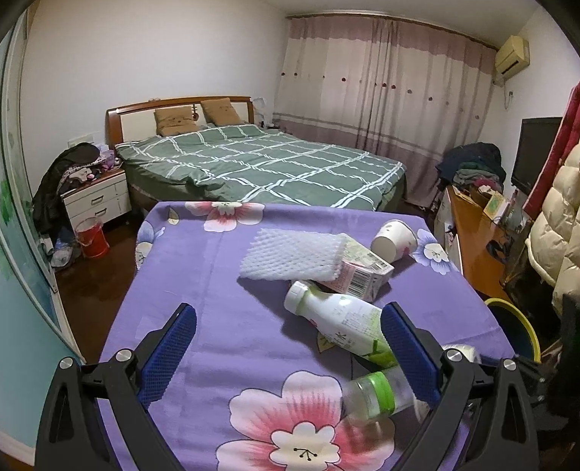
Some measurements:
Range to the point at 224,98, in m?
2.328 meters
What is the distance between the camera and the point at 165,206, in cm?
44.5 centimeters
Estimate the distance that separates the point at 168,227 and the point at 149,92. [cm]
215.7 centimeters
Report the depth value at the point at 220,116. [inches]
89.2 inches
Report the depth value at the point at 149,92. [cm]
163.8 centimeters
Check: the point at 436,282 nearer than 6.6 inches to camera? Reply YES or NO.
NO
